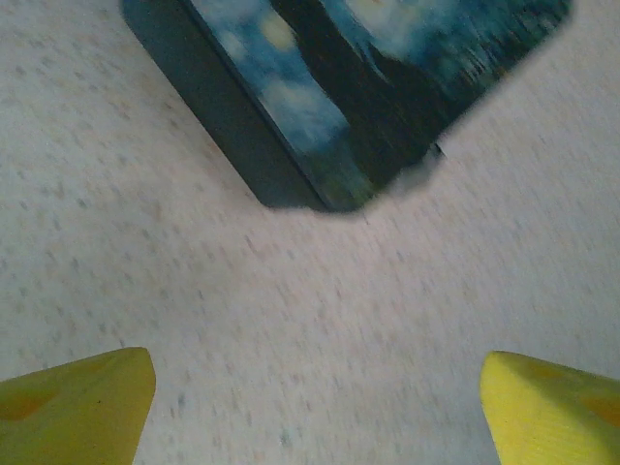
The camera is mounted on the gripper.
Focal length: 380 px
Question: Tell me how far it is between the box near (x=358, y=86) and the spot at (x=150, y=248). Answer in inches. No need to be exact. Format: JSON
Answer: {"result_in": 5}

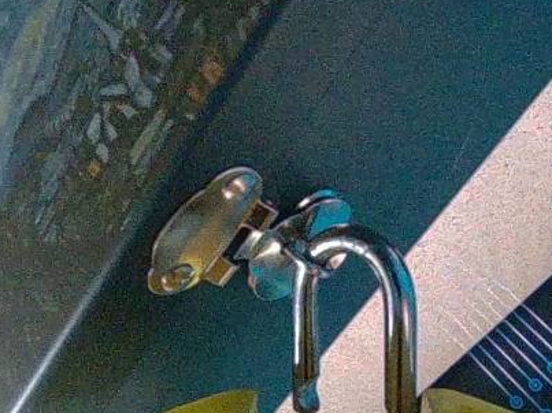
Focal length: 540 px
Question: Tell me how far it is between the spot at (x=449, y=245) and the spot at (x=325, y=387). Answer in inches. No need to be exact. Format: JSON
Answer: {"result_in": 7}

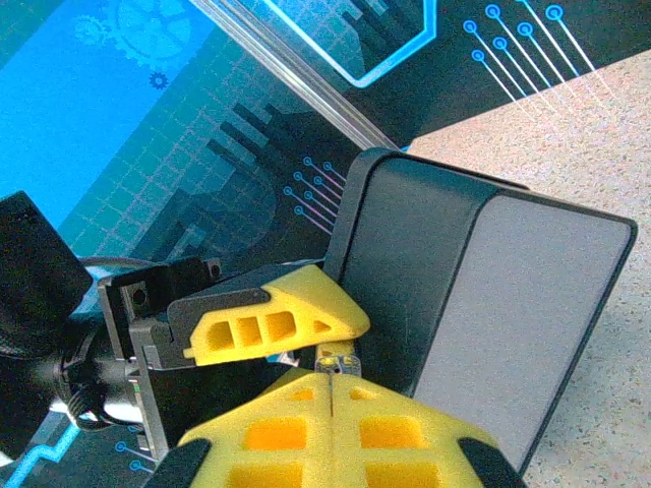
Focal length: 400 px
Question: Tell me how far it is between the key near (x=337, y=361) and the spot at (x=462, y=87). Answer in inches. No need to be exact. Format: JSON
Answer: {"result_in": 23}

